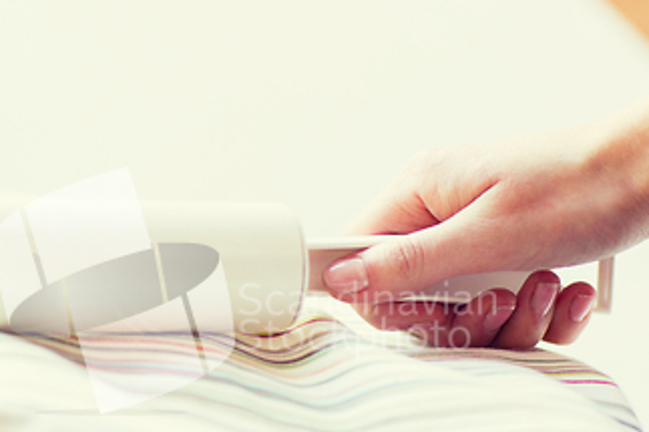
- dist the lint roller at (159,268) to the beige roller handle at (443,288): 12.8 cm
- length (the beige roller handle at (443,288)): 11.4 cm
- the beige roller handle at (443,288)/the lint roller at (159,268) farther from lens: the beige roller handle
